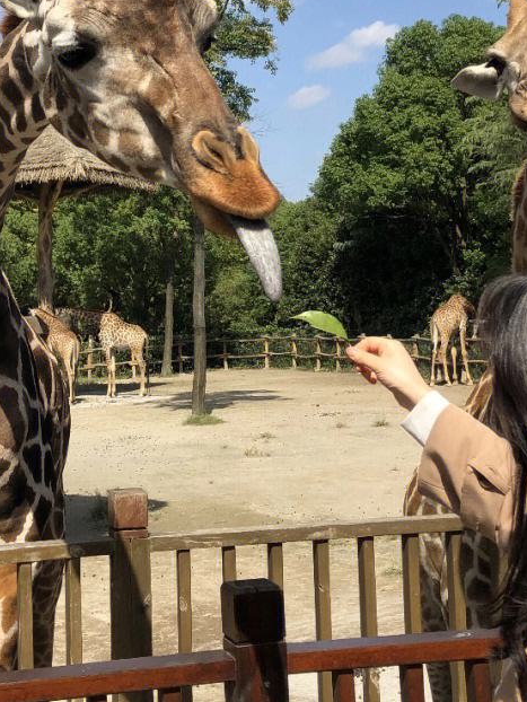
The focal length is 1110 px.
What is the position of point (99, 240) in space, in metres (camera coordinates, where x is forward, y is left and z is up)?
(28.92, 4.30, 2.89)

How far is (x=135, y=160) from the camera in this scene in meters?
2.73

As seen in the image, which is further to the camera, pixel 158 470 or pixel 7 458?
pixel 158 470

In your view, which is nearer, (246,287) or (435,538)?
(435,538)

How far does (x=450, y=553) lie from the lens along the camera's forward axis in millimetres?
3911

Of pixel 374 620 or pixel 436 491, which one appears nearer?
pixel 436 491

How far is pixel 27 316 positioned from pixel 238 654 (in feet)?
11.6

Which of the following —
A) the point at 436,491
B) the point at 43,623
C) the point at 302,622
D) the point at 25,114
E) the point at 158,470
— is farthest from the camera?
the point at 158,470

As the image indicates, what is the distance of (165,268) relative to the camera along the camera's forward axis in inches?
1226

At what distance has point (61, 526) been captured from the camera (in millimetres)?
4020

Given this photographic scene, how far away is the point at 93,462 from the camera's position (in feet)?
47.7

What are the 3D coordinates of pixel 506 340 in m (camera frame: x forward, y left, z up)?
(1.41, -0.30, 0.02)

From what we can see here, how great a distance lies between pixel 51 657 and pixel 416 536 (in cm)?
137

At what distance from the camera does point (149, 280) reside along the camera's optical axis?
31779 mm

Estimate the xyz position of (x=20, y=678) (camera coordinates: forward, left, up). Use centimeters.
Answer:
(197, 42, -55)

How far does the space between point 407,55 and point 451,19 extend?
1.84 m

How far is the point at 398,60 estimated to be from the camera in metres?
34.7

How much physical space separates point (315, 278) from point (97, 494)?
23147 mm

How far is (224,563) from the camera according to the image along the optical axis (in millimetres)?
3472

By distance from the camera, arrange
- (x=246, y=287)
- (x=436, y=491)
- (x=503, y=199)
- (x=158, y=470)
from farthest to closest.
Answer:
(x=246, y=287) > (x=503, y=199) > (x=158, y=470) > (x=436, y=491)

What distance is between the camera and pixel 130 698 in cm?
357

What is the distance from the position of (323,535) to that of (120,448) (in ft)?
40.7

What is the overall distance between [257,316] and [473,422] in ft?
113
